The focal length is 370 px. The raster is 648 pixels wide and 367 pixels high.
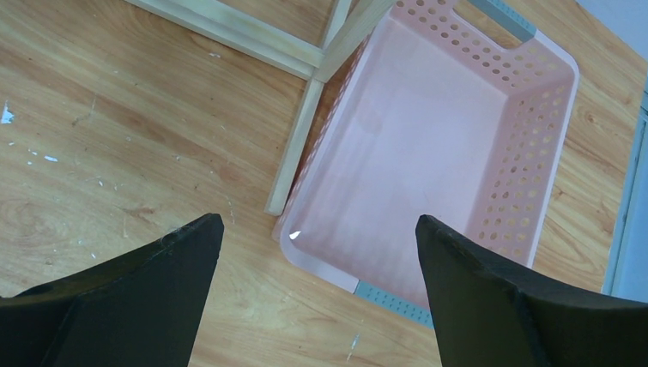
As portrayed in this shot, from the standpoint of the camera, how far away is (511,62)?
1.258 feet

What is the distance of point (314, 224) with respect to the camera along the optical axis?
13.31 inches

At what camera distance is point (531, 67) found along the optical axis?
14.85 inches

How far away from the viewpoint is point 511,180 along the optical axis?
369 mm

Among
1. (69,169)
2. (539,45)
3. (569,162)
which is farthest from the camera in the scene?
(569,162)

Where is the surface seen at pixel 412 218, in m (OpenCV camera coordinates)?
(0.090, 0.035, 0.371)

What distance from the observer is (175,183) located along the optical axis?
0.997 feet

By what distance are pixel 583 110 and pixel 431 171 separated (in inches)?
10.35

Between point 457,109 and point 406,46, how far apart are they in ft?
0.29

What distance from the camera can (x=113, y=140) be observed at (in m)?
0.29

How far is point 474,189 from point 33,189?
0.40 metres

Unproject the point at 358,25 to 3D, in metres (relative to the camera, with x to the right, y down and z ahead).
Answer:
(0.024, -0.108, 0.248)

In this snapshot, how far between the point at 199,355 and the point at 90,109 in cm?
21.2

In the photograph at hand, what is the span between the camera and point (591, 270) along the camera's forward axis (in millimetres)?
445

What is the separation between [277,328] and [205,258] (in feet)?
0.68

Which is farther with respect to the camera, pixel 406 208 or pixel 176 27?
pixel 406 208

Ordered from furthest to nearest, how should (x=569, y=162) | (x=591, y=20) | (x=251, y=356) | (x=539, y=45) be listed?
1. (x=591, y=20)
2. (x=569, y=162)
3. (x=539, y=45)
4. (x=251, y=356)

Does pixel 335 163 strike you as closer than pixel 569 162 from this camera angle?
Yes

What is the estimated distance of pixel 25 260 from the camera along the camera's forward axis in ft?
0.87

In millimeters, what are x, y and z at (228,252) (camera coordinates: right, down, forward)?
(-79, 58, 311)

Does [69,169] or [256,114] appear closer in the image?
[69,169]

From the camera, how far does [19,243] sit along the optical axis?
266 millimetres

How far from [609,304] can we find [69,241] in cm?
32.0
